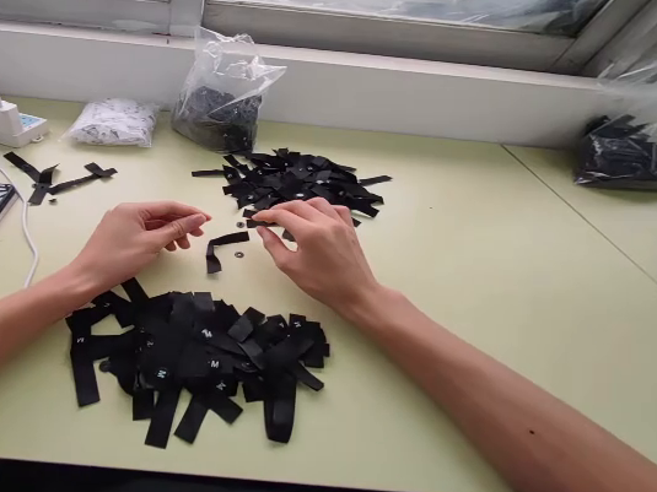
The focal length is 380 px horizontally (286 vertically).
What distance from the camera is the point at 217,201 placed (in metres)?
0.450

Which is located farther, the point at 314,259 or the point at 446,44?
the point at 446,44

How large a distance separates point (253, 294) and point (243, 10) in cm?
57.3

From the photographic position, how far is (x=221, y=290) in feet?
1.262

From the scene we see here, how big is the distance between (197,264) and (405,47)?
618 mm

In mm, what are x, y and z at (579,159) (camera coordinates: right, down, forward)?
(389, -192, 734)

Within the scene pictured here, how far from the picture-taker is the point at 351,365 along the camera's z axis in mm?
374

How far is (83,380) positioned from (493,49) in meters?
0.847

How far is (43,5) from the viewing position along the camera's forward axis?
40.8 cm

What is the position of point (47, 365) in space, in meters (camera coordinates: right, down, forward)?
(-0.213, 0.125, 0.287)

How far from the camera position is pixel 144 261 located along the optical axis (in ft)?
1.052

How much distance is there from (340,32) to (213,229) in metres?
0.516

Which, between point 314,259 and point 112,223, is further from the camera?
point 314,259

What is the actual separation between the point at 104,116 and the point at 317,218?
36.5 centimetres

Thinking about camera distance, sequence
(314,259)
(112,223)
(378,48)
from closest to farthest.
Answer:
(112,223), (314,259), (378,48)

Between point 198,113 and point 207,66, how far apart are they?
79 millimetres

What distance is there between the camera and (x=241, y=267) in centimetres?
40.8

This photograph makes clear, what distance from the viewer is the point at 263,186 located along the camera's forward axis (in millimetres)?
487

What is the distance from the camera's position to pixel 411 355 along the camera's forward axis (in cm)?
36.6

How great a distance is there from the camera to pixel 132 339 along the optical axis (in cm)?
32.1

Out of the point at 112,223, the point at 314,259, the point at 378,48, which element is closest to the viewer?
the point at 112,223

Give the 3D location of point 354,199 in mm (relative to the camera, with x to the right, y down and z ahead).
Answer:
(32, -78, 515)
